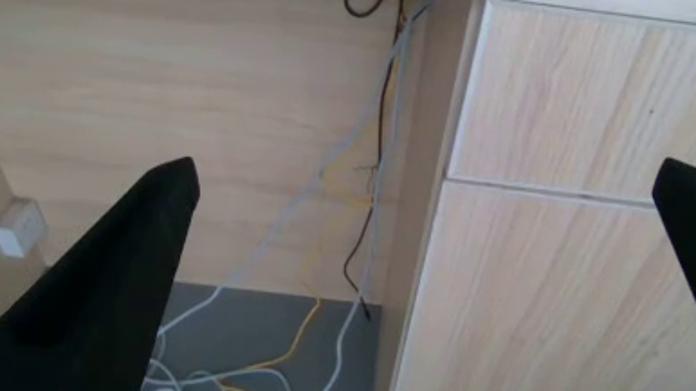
**How much further from the lens than pixel (94, 336) is pixel (529, 44)?**
Roughly 9.8 in.

**What distance is pixel (262, 63) from the camera at?**
Roughly 36.8 in.

**How much distance separates the camera from pixel (329, 145)?**
Roughly 40.2 in.

**Quick one: depth of pixel (543, 287)?**
Roughly 18.6 in.

**At what distance from the camera does pixel (42, 62) appear?**
Roughly 38.5 in.

**How far is pixel (2, 0) from where the picture was taken?**
Roughly 36.0 in.

**How far from pixel (262, 63) is pixel (94, 336)?**
Roughly 34.9 in.

